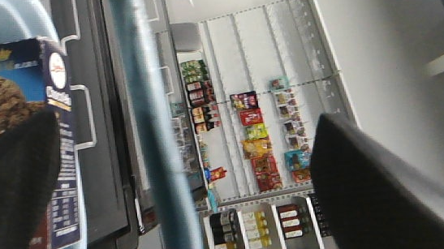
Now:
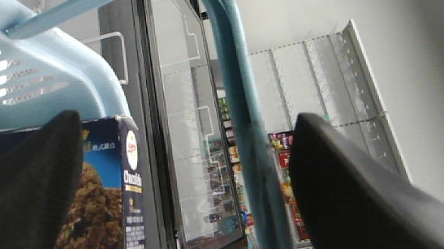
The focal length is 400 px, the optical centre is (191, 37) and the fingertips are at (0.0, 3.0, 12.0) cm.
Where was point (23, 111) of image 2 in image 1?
out of view
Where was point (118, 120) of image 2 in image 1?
[39, 40]
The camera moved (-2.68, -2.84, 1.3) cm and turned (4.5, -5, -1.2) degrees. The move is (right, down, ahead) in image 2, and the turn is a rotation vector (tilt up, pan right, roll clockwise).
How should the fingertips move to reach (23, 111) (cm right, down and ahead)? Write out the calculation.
Match in image 1: out of view, so can't triangulate
Depth by eye: about 26.1 cm
Right of the camera: about -10.8 cm
Down from the camera: about 4.8 cm
Offset = (right, down, depth) - fingertips = (-10.8, 4.8, 26.1) - (0.0, 3.0, 12.0) = (-10.8, 1.8, 14.1) cm
Between the fingers? no
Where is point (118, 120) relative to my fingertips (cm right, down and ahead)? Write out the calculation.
Match in image 1: (39, 40)
Lens distortion: small
Without the rotation = (39, 40) rotated by (-4.5, 5, 1.2) degrees = (77, 68)
Shift in y = 68 - 120 = -52 px
Pixels from centre = 68 - 37 = 31 px
Depth = (focal length * move down - pixels from centre * move ahead) / shift = (400 * (-2.84) - 31 * 1.3) / (-52) = (-1136 - 40.3) / (-52) = -1176.3 / (-52) = 22.6 cm
Right of the camera = (x - centre x) * depth / focal length = (118 - 191) * 22.6 / 400 = -4.1 cm
Down from the camera = (y - centre y) * depth / focal length = (120 - 37) * 22.6 / 400 = 4.7 cm
Offset = (right, down, depth) - fingertips = (-4.1, 4.7, 22.6) - (0.0, 3.0, 12.0) = (-4.1, 1.7, 10.6) cm
Between the fingers? no
